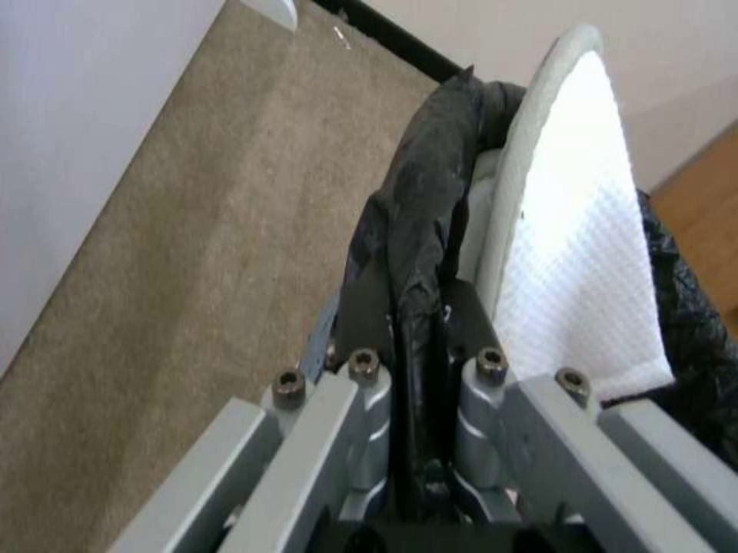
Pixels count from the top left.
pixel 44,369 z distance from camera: 42.6 centimeters.
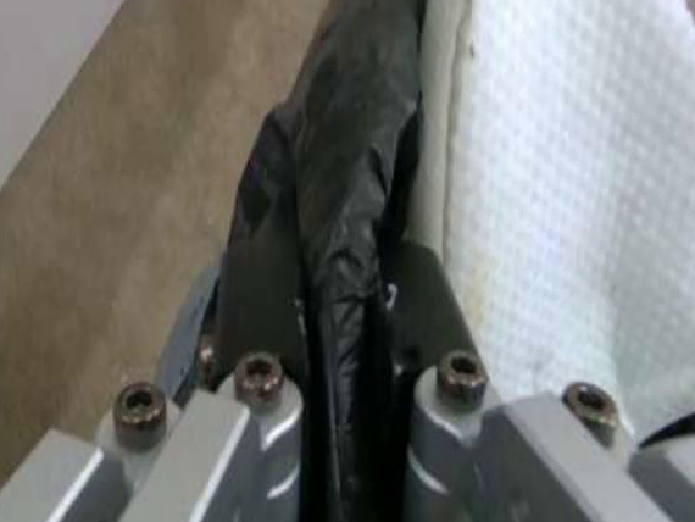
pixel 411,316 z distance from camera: 10.5 centimeters.
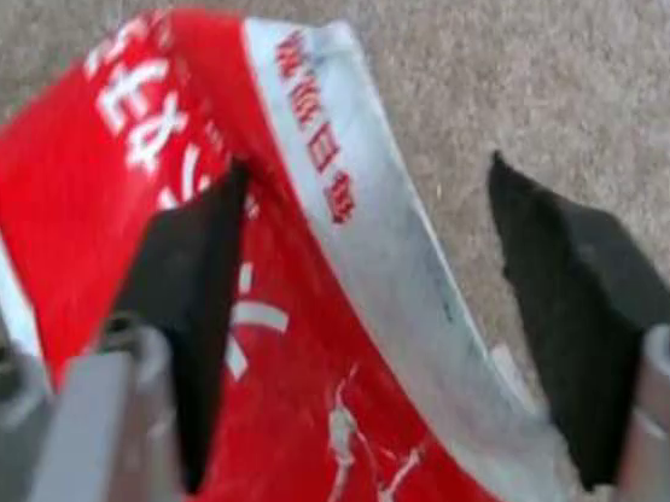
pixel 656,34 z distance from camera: 20.5 centimeters.
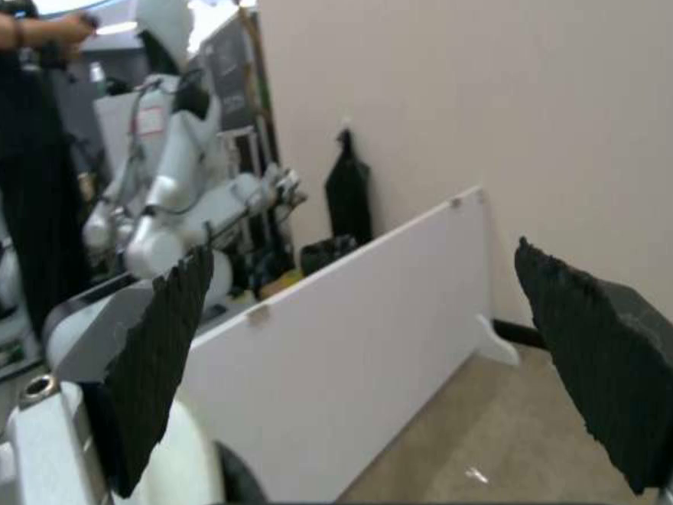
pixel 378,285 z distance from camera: 91.1 centimeters.
